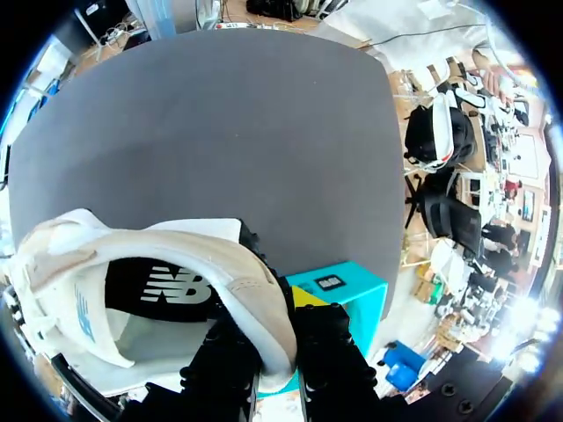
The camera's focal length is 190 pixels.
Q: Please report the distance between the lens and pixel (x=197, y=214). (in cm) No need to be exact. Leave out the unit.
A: 34
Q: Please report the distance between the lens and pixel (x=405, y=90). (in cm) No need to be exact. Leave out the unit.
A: 134
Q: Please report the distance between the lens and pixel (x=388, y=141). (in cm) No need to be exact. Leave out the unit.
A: 45
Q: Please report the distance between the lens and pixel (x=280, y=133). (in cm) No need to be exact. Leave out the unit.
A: 36
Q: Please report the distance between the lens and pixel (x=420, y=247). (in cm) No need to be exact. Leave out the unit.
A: 170
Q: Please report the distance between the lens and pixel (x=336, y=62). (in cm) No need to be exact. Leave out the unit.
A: 37
